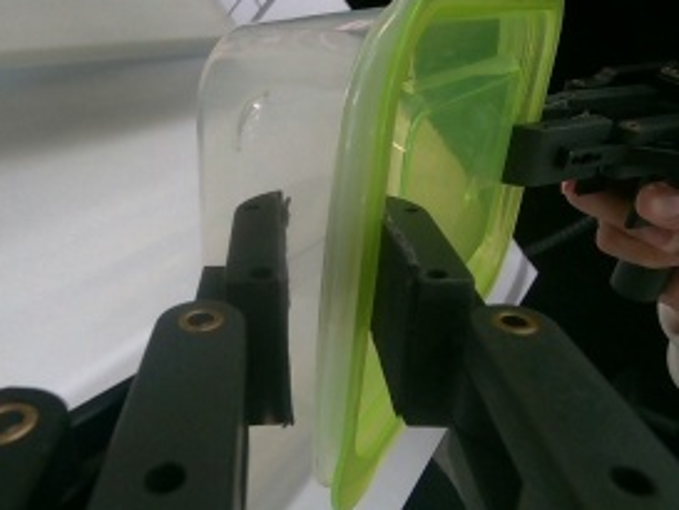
(1) Depth estimate for the surface at <361, 100>, please. Report lengths in metres. Number only.
Solution: 0.093
(2) Let me know the depth of the surface at <456, 349>. Report lengths in metres. Number only.
Solution: 0.087
(3) Compute the depth of the surface at <100, 170> in camera coordinates. Report lengths in metres. Number only.
Solution: 0.260
(4) which one closer to camera, the surface at <257, 501> or the surface at <518, 78>?
Solution: surface at <518, 78>
(5) Q: distance between the surface at <257, 501> and the surface at <361, 100>? Report lengths in metres. Number only.
Solution: 0.201
(6) From the camera, how far is the surface at <471, 153>? Report lengths in metres. Number only.
Solution: 0.203
